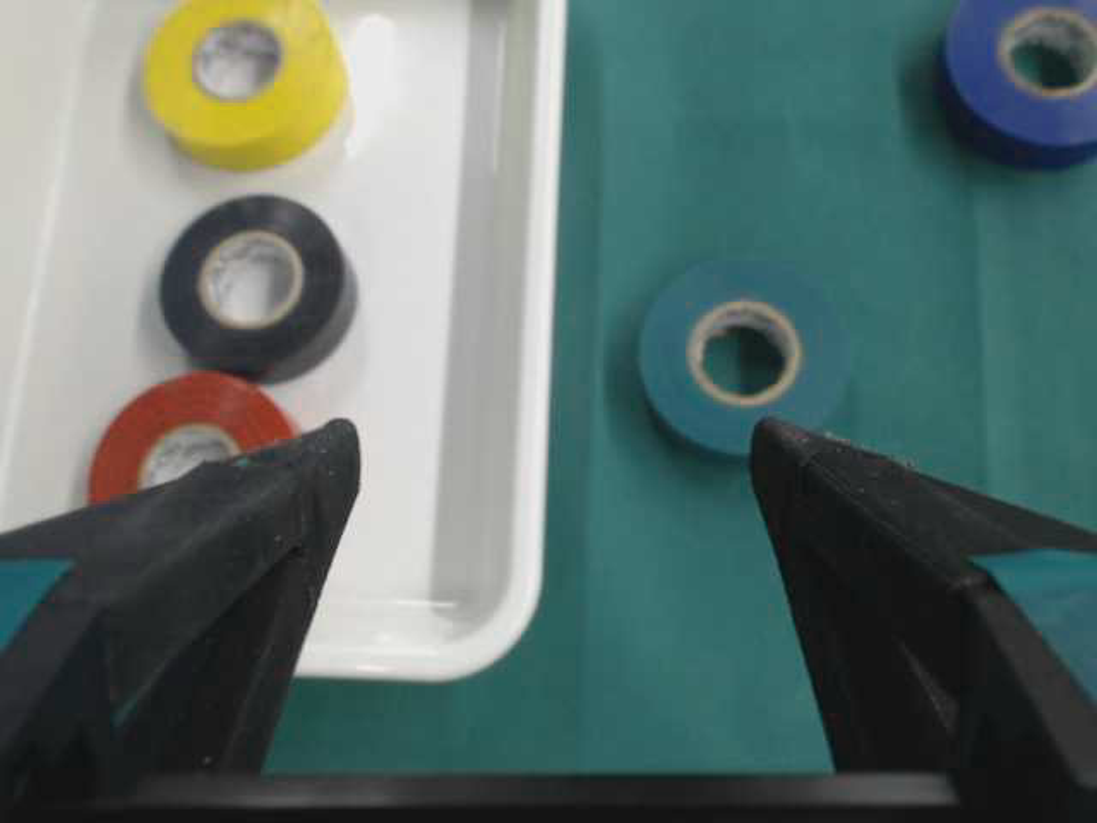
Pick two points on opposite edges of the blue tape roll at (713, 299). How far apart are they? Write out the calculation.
Actual size: about 6.9 cm
Edges: (647, 391), (834, 314)
Apparent size = sqrt((834 - 647)^2 + (391 - 314)^2) = 202 px
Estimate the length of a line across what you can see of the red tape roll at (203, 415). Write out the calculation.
Actual size: about 6.2 cm
Edges: (94, 457), (265, 396)
Apparent size = sqrt((265 - 94)^2 + (457 - 396)^2) = 182 px
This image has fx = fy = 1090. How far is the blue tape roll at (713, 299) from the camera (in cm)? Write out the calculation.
Distance from the camera = focal length * actual size / apparent size = 1090 * 6.9 / 202 = 37.2 cm
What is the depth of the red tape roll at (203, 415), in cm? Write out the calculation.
Distance from the camera = focal length * actual size / apparent size = 1090 * 6.2 / 182 = 37.1 cm
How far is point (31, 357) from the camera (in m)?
0.409
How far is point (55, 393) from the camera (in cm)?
40.4
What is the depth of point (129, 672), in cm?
9.4
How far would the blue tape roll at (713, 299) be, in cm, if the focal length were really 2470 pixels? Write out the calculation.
Distance from the camera = focal length * actual size / apparent size = 2470 * 6.9 / 202 = 84.4 cm
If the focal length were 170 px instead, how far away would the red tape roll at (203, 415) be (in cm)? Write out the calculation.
Distance from the camera = focal length * actual size / apparent size = 170 * 6.2 / 182 = 5.8 cm
